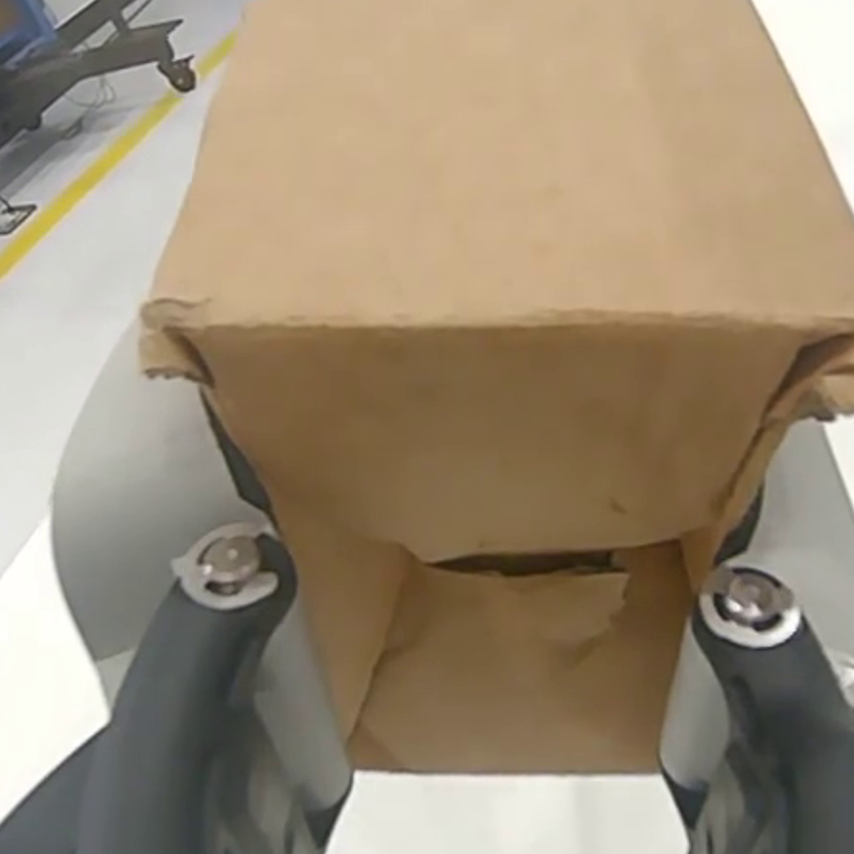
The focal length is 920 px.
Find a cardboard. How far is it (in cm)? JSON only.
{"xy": [513, 263], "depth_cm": 8.4}
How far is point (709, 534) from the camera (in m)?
0.104
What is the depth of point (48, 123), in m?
2.713
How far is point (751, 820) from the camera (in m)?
0.080
